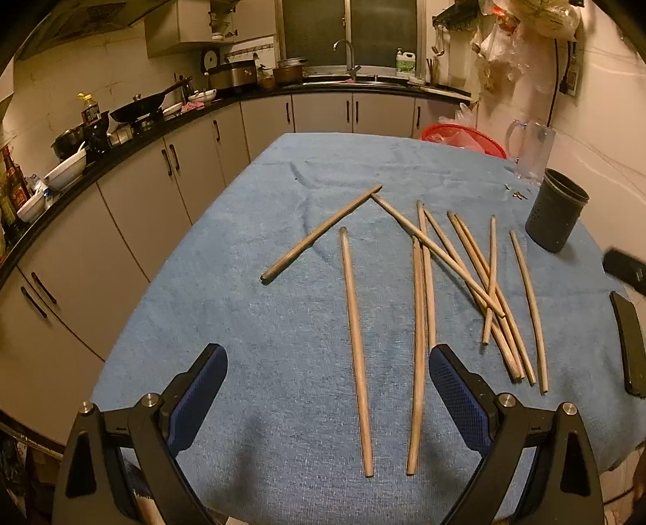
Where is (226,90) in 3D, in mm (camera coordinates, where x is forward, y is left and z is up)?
(1293, 622, 1115)

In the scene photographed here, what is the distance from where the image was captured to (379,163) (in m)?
0.44

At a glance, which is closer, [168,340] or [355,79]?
[168,340]

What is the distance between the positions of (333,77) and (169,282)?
2004 millimetres

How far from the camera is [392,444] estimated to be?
127mm

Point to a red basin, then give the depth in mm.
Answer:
(464, 139), 685 mm

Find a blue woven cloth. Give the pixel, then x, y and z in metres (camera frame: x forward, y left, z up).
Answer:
[260, 323], at (0.203, 0.052, -0.050)

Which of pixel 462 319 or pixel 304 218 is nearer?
pixel 462 319

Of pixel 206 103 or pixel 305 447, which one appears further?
pixel 206 103

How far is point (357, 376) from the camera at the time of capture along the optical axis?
0.16 meters

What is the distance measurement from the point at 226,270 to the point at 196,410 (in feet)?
0.63

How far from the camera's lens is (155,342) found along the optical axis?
18.7cm

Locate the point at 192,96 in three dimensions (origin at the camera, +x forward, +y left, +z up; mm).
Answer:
(1164, 790, 1015)

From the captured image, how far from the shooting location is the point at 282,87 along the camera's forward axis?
1.41 metres

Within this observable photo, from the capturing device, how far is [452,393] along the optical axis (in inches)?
3.19

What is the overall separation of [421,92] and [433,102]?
0.09 m

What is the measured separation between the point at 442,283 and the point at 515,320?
86mm

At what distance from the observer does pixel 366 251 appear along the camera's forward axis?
0.27m

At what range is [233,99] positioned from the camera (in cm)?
128.9
